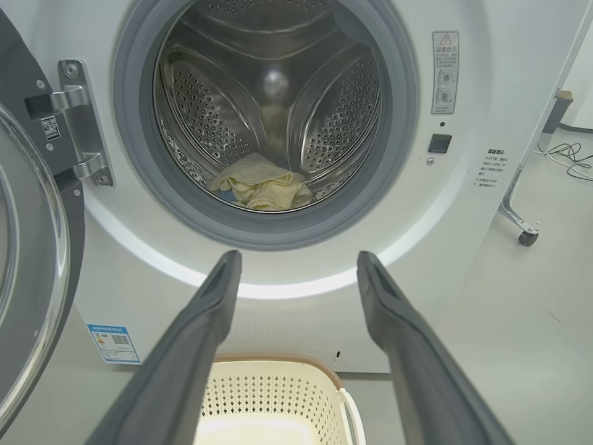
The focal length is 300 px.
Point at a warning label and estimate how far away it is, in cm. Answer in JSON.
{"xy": [445, 38], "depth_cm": 28.5}
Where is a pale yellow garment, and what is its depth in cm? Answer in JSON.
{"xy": [269, 189], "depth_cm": 57.3}
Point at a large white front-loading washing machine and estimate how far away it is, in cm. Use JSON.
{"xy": [385, 94], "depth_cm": 32.1}
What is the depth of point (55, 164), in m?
0.280
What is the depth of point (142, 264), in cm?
40.7
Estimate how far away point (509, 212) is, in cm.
109.5
